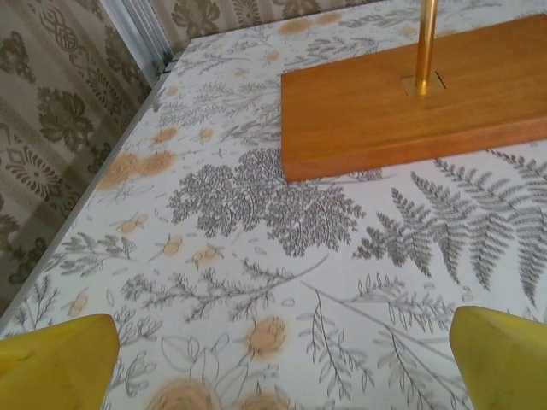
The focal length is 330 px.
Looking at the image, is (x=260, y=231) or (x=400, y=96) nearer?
(x=260, y=231)

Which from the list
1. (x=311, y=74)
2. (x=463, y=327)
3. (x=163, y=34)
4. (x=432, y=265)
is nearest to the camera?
(x=463, y=327)

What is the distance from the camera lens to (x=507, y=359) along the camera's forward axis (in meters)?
0.072

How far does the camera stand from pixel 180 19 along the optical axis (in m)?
0.457

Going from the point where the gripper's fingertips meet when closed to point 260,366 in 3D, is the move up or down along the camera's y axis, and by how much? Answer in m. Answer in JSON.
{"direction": "down", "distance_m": 0.044}

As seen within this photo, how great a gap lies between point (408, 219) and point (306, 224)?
60 mm

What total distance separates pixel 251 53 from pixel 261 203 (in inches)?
9.17

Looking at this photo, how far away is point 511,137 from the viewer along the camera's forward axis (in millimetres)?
202

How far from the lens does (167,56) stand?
1.603 feet

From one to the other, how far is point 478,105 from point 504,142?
29 millimetres

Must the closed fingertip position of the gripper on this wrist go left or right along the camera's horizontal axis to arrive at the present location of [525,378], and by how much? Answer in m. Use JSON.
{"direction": "right", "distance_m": 0.049}

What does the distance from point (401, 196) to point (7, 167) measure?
337 millimetres

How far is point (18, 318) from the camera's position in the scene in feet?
0.717

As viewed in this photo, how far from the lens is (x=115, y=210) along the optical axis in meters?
0.264

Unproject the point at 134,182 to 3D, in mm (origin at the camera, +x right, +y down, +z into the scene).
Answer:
(-120, -20, 282)

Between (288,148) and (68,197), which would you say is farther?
(68,197)

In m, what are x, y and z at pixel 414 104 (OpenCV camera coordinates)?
(0.095, -0.069, 0.227)

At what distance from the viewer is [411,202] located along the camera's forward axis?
0.199m

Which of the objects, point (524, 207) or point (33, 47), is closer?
point (524, 207)

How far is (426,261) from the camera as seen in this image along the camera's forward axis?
0.173m

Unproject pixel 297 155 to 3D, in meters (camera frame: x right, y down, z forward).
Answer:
(0.014, -0.033, 0.224)

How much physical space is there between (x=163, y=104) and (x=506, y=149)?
31.4 cm

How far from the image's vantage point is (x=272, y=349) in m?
0.165

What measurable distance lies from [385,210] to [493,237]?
0.187 ft

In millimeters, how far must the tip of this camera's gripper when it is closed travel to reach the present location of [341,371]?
76

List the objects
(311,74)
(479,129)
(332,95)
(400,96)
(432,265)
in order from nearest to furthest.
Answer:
(432,265) < (479,129) < (400,96) < (332,95) < (311,74)

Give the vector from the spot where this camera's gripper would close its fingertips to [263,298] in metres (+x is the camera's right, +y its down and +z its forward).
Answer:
(-0.009, 0.017, 0.090)
